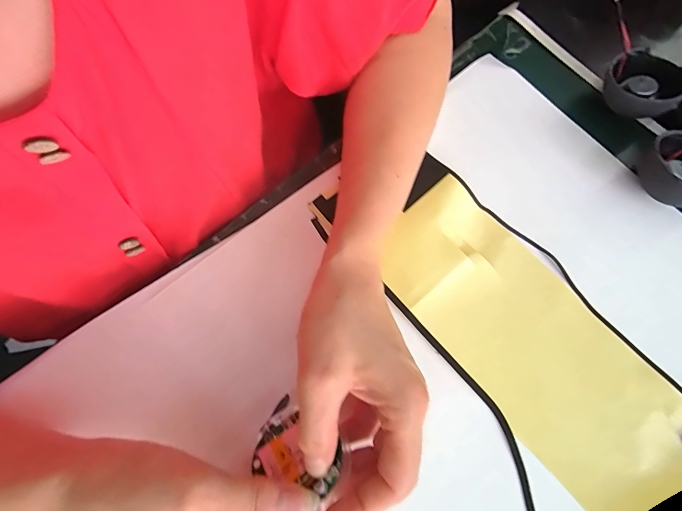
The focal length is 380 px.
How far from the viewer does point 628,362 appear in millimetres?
263

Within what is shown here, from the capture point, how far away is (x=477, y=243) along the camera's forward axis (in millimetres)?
290

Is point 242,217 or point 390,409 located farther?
point 242,217

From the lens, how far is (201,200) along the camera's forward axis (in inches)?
10.17

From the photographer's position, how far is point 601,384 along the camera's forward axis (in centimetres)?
25.9

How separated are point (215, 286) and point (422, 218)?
168 mm

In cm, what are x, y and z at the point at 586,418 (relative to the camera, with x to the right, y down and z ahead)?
(16.9, 11.2, 25.3)

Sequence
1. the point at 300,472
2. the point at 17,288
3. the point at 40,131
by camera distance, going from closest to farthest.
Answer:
1. the point at 40,131
2. the point at 300,472
3. the point at 17,288

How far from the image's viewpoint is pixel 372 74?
0.276 metres

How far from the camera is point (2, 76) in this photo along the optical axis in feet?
0.532

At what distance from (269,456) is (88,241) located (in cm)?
17.2

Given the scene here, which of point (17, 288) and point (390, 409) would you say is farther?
point (17, 288)

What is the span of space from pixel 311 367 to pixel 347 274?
0.186 feet

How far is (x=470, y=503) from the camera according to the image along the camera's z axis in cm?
60.0

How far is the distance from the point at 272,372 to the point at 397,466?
11.6cm

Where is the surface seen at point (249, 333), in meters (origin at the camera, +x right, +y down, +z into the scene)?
(-0.068, 0.058, 0.284)

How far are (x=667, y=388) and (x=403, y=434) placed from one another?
0.209 m

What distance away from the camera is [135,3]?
166mm

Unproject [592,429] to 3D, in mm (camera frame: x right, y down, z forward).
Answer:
(172, 119, 251)

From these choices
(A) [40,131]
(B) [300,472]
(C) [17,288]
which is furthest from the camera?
(C) [17,288]

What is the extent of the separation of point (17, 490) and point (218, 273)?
15.8cm

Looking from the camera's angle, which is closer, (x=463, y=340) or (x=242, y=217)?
(x=463, y=340)

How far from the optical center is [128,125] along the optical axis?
7.62 inches
